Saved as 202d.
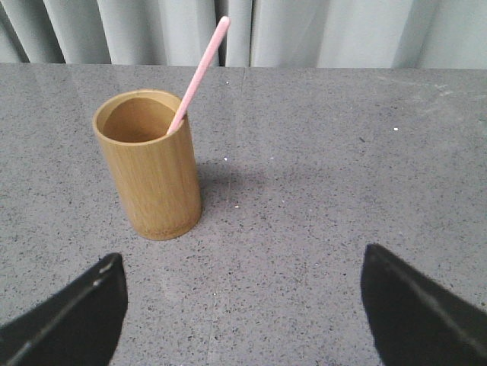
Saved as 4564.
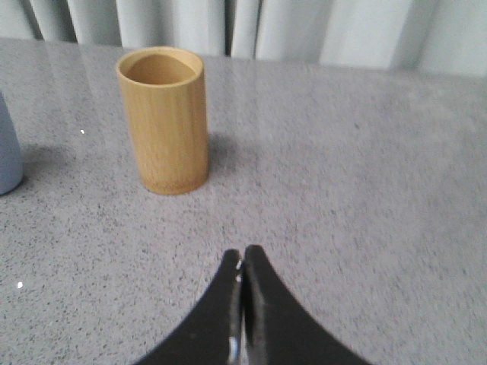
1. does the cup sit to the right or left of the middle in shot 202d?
left
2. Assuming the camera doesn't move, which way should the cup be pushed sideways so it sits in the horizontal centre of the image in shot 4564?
right
